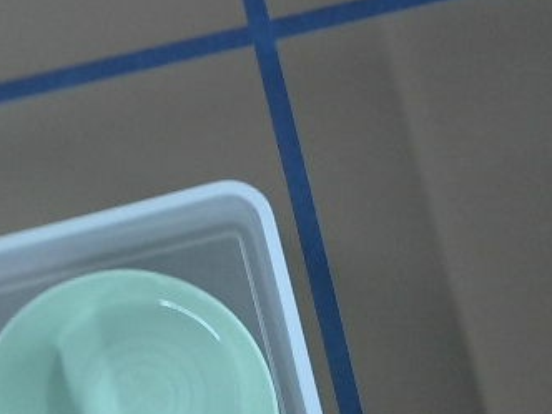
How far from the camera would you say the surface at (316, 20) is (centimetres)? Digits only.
34.9

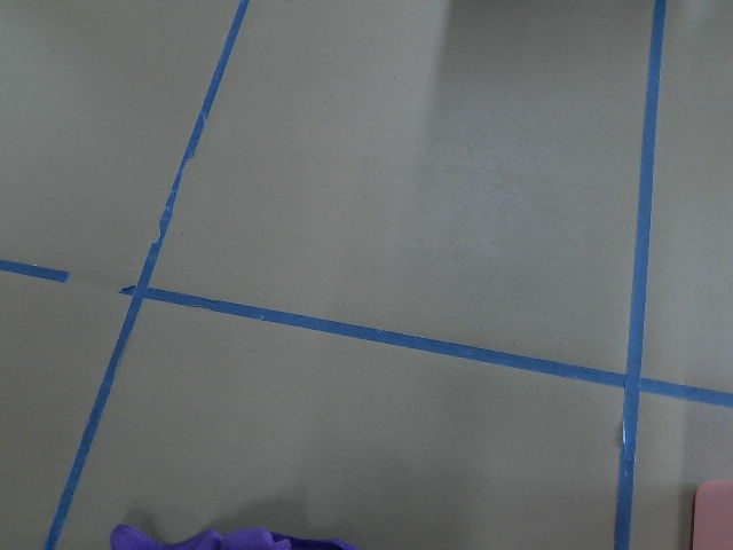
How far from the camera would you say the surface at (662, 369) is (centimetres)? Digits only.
38.5

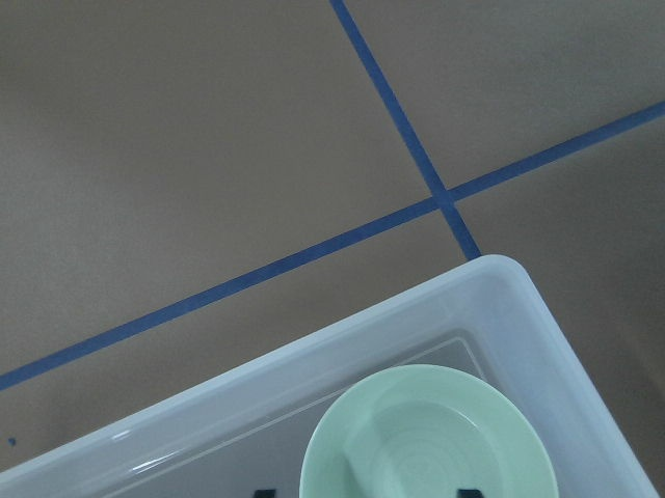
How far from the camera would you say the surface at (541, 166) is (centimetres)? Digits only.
32.5

